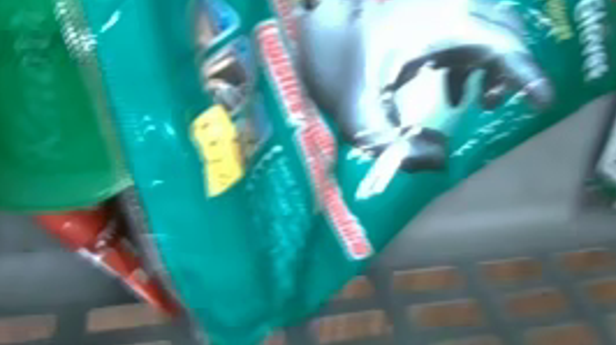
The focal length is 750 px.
(1) I want to know how far the spot at (151, 82) is from the camera. Reply in plain English.
Solution: Close to 19.5 cm.
(2) Depth estimate for the spot at (267, 246), please. Reply in plain English.
Solution: The spot at (267, 246) sits about 23.6 cm away.
(3) Is the spot at (503, 56) farther from the camera than the spot at (130, 45), or is it the other way around? Reply in plain English.
Solution: The spot at (503, 56) is the more distant one.
(4) How distant is the spot at (130, 45) from the spot at (566, 35)? Reply in plain English.
Solution: Close to 16.8 cm.
(5) How far is the spot at (459, 33) from where the picture was taken? Reply in plain English.
Solution: I'd say 27.1 cm.
(6) How far away does the spot at (445, 109) sit from the point where this was shot? Reply in plain English.
Solution: Looks like 27.7 cm.
